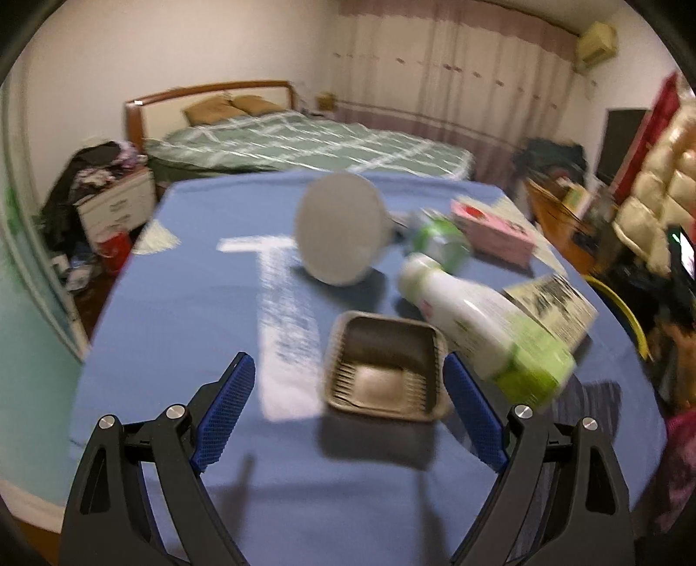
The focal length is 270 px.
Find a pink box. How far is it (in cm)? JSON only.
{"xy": [492, 237], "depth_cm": 29.4}
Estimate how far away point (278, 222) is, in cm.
30.9
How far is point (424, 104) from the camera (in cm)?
242.2
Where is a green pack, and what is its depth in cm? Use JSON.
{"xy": [440, 237], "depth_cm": 23.3}
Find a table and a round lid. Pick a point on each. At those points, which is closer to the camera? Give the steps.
Table: at (183, 314), depth ≈ 19.3 cm
Round lid: at (339, 227), depth ≈ 21.8 cm
Comparison: 19.3 < 21.8
Closer: table
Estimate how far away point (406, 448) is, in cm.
13.4
